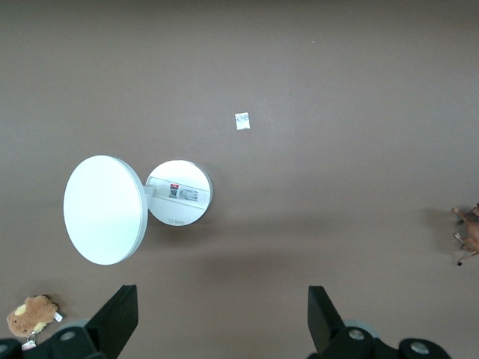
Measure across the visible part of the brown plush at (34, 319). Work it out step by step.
True size ≈ 5.9 cm
Edges: (21, 305), (43, 328)
Size in the image = √((43 - 21)² + (328 - 305)²) = 32 px
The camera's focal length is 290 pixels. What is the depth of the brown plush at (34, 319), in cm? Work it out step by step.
Distance from the camera = focal length · true size / size in the image = 290 · 5.9 / 32 = 53.5 cm
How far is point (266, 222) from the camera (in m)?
0.55
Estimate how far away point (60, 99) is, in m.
0.54
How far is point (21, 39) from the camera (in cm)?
53.6
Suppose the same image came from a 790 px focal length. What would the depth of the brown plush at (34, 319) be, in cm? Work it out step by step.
Distance from the camera = focal length · true size / size in the image = 790 · 5.9 / 32 = 145.7 cm
